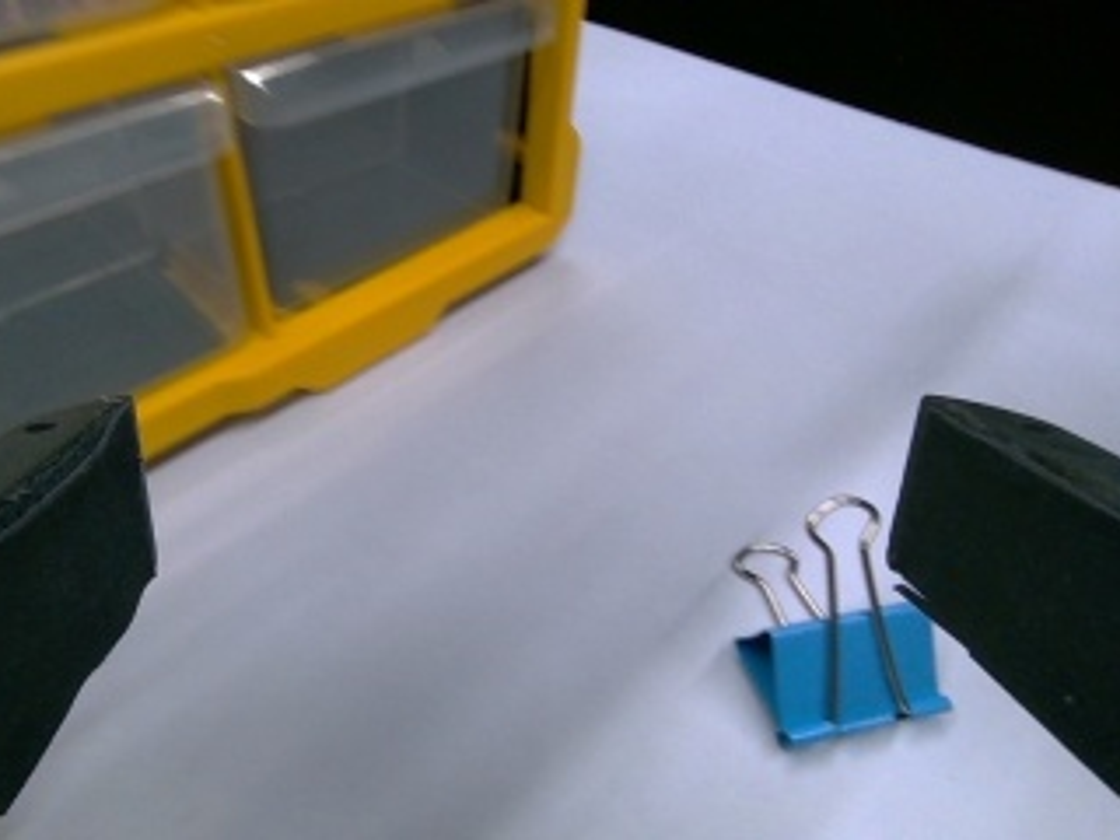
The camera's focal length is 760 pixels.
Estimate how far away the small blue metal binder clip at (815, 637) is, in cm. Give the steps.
Real size ≈ 3.6 cm
Opposite edges: (746, 669), (886, 605)
Size in the image = √((886 - 746)² + (669 - 605)²) = 154 px
Depth = focal length · real size / size in the image = 760 · 3.6 / 154 = 17.8 cm
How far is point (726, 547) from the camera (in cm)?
21.7
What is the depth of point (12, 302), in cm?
18.2
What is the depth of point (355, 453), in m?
0.24
